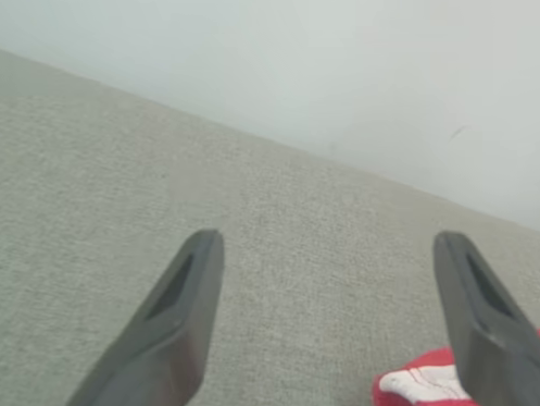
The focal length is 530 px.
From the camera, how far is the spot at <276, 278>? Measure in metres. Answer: 0.25 metres
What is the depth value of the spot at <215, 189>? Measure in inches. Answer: 12 inches
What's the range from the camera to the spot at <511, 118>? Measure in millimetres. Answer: 551 millimetres
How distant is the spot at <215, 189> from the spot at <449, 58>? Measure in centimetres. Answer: 34 centimetres
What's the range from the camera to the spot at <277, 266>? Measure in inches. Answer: 10 inches
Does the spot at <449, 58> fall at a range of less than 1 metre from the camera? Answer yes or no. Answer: yes
